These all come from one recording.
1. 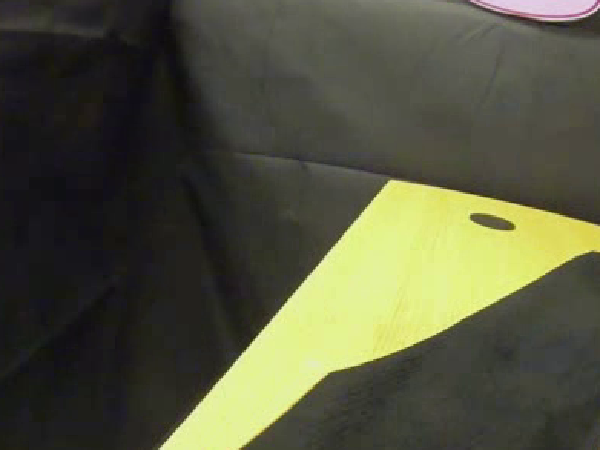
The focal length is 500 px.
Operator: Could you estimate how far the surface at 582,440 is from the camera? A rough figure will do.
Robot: 19 cm
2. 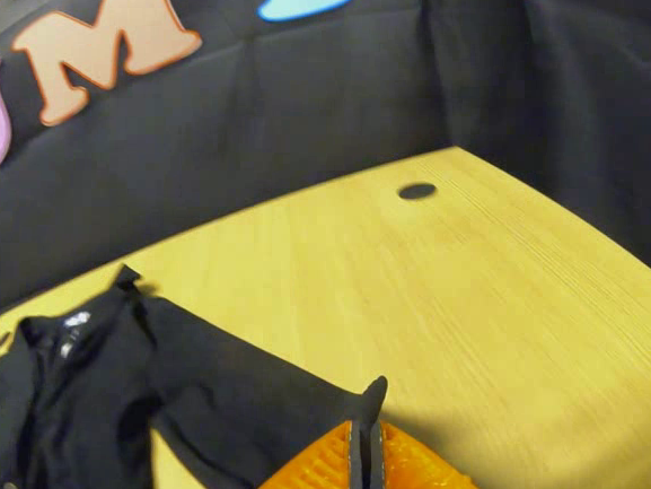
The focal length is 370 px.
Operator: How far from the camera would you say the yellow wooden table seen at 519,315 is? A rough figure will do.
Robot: 26 cm
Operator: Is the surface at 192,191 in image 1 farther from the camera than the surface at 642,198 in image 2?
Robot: Yep
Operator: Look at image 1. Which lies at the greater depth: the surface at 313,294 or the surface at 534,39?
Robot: The surface at 534,39
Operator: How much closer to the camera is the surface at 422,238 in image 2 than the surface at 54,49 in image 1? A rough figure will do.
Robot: 7 cm
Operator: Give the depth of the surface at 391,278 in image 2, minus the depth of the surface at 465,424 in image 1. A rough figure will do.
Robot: 16 cm
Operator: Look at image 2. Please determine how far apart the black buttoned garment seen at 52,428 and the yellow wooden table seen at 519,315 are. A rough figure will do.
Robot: 48 cm
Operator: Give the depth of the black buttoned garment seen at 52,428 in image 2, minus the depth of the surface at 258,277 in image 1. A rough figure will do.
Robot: -65 cm
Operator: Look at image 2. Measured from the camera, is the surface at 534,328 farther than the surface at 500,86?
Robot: Nope
